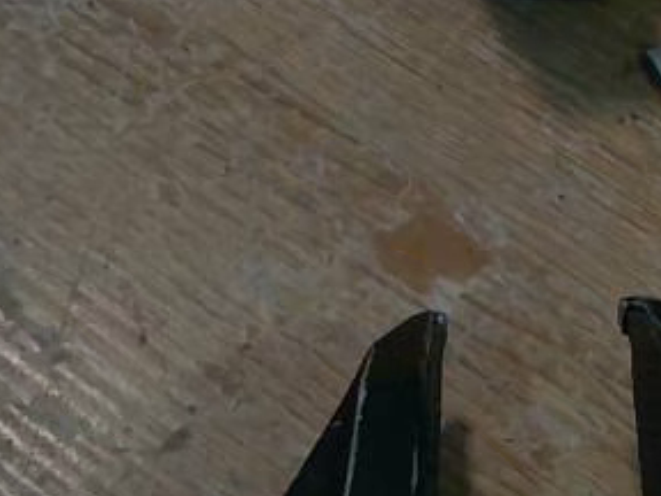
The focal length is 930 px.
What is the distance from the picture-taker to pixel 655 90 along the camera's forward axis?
15.8 centimetres

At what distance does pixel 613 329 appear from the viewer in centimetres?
13.1

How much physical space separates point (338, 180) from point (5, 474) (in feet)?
0.196

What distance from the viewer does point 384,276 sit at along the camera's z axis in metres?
0.134

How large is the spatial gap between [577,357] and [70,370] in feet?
0.219

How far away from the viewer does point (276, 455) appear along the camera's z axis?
0.118 m

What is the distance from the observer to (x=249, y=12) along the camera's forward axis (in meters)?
0.161

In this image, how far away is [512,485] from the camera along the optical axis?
12.0 centimetres

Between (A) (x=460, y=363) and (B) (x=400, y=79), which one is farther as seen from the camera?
(B) (x=400, y=79)

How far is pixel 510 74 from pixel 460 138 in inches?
0.71

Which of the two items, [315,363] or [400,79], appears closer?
[315,363]

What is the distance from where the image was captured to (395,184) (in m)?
0.143

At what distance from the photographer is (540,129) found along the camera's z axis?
15.2cm

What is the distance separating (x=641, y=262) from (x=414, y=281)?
3.6cm

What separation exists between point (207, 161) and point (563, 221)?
5.5 cm

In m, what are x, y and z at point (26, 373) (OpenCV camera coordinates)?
(-0.037, 0.015, 0.122)

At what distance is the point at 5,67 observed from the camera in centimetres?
15.1

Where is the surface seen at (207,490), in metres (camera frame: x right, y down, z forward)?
(-0.014, 0.029, 0.116)

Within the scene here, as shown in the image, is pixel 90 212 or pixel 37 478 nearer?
pixel 37 478

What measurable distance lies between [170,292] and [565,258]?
57 millimetres

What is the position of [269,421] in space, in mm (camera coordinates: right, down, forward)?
(-7, 22, 120)
